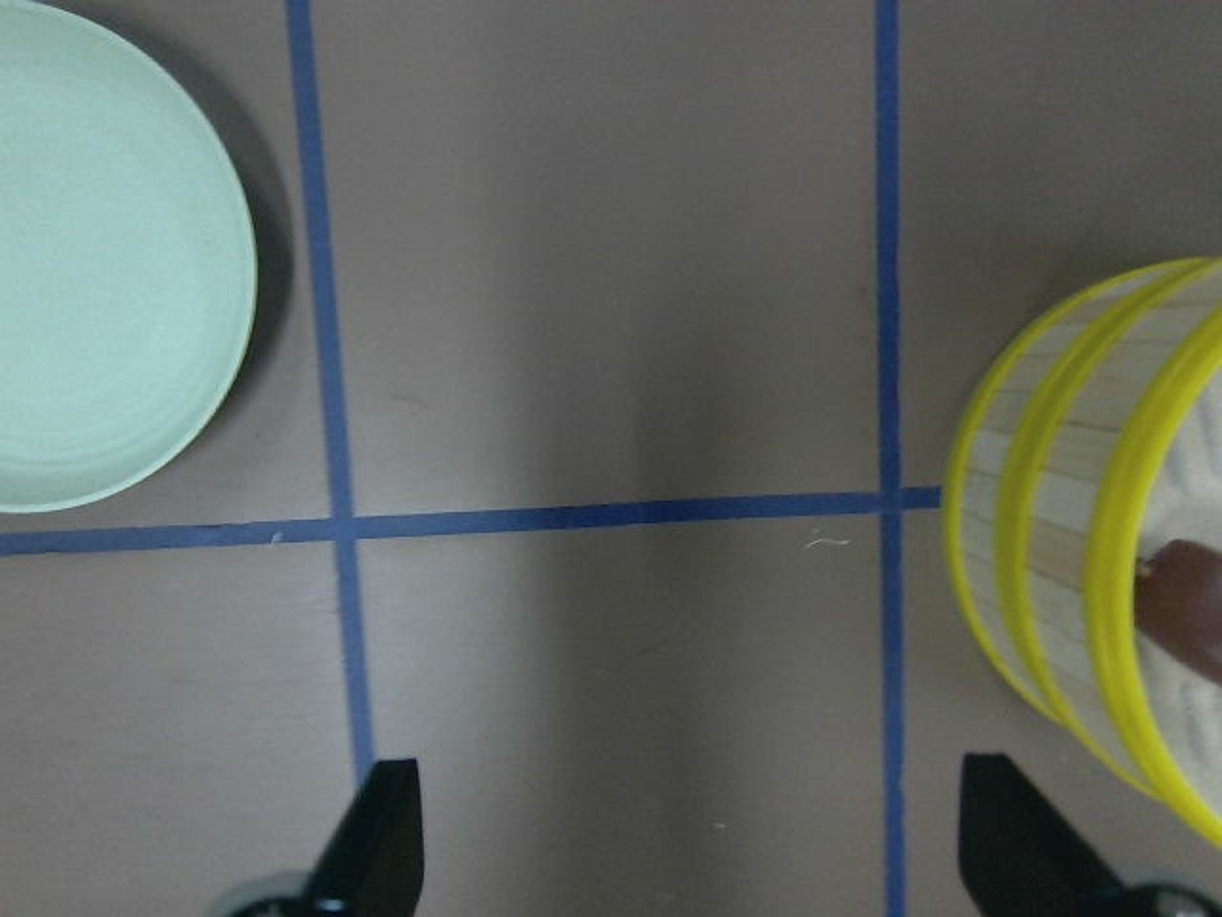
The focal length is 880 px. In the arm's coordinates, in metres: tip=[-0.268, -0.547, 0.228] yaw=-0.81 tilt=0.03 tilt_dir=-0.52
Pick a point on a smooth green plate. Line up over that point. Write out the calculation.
Smooth green plate: at (125, 218)
Spot straight below the gripper: (627, 540)
Offset right in the image ~ -0.208 m
Offset up in the image ~ 0.140 m
Image right, in the arm's axes = (cos(yaw), sin(yaw)) = (cos(-0.81), sin(-0.81)) = (0.689, -0.724)
Image up, in the arm's axes = (-sin(yaw), cos(yaw)) = (0.724, 0.689)
Move = offset right * image right + offset up * image up = -0.208 * (0.689, -0.724) + 0.140 * (0.724, 0.689) = (-0.042, 0.247) m
New position = tip + move = (-0.268, -0.547) + (-0.042, 0.247) = (-0.310, -0.300) m
Distance to move = sqrt((-0.042)**2 + 0.247**2) = 0.251 m
Lined up already (within 0.02 m)? 0.251 >= 0.02, so no
